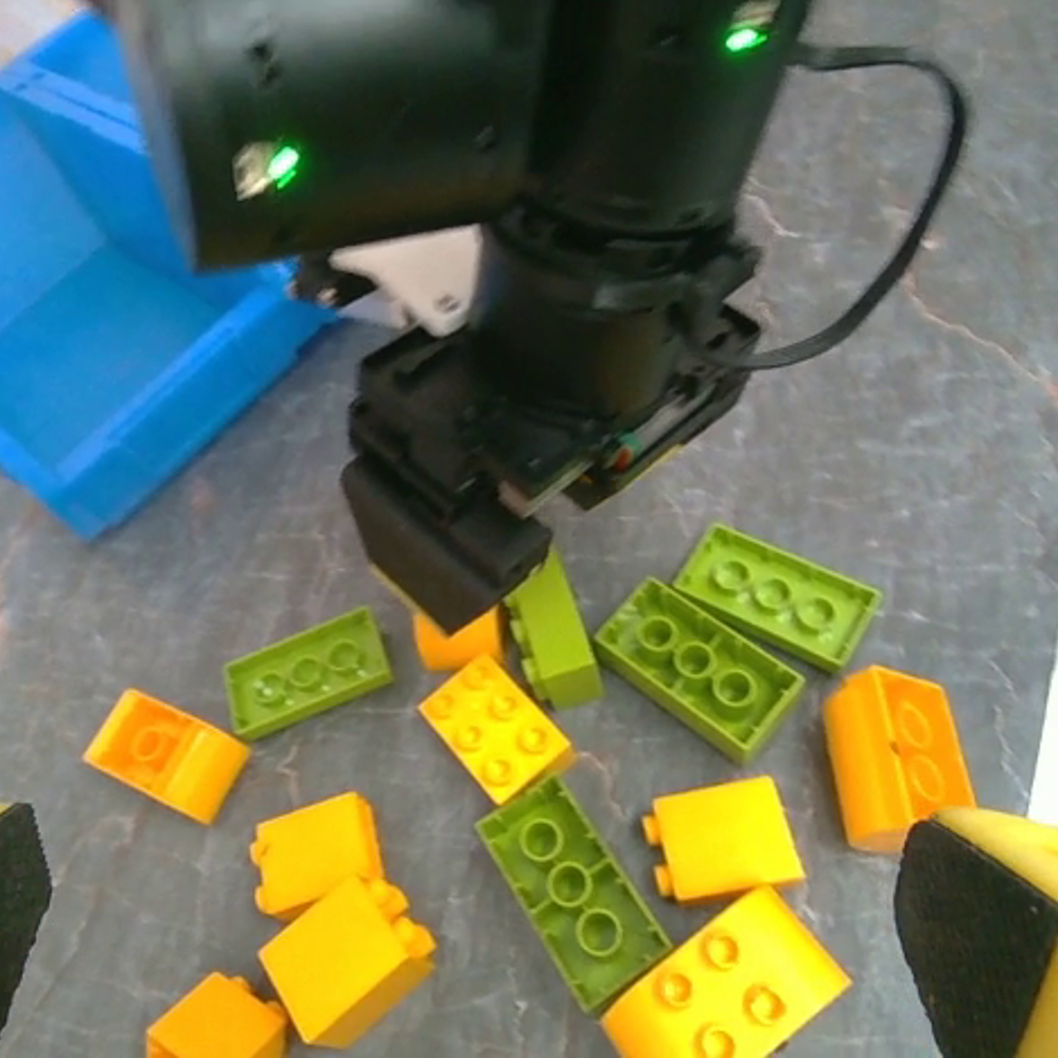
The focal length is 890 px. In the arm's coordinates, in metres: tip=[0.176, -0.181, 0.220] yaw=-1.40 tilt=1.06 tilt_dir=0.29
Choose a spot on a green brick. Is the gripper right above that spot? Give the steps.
Green brick: at (603, 939)
Spot straight below the gripper: (626, 1009)
Offset right in the image ~ -0.006 m
Offset up in the image ~ 0.021 m
Image right, in the arm's axes = (cos(yaw), sin(yaw)) = (cos(-1.40), sin(-1.40)) = (0.170, -0.985)
Image up, in the arm's axes = (-sin(yaw), cos(yaw)) = (0.985, 0.170)
Move = offset right * image right + offset up * image up = -0.006 * (0.170, -0.985) + 0.021 * (0.985, 0.170) = (0.020, 0.009) m
Target = tip + move = (0.176, -0.181) + (0.020, 0.009) = (0.196, -0.172) m
Distance to move = sqrt(0.020**2 + 0.009**2) = 0.022 m
Lined up (within 0.02 m)? 0.022 >= 0.02, so no
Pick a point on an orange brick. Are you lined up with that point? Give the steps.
Orange brick: at (901, 770)
Spot straight below the gripper: (626, 1009)
Offset right in the image ~ 0.085 m
Offset up in the image ~ 0.059 m
Image right, in the arm's axes = (cos(yaw), sin(yaw)) = (cos(-1.40), sin(-1.40)) = (0.170, -0.985)
Image up, in the arm's axes = (-sin(yaw), cos(yaw)) = (0.985, 0.170)
Move = offset right * image right + offset up * image up = 0.085 * (0.170, -0.985) + 0.059 * (0.985, 0.170) = (0.073, -0.074) m
Target = tip + move = (0.176, -0.181) + (0.073, -0.074) = (0.249, -0.255) m
Distance to move = sqrt(0.073**2 + (-0.074)**2) = 0.104 m
Lined up (within 0.02 m)? 0.104 >= 0.02, so no
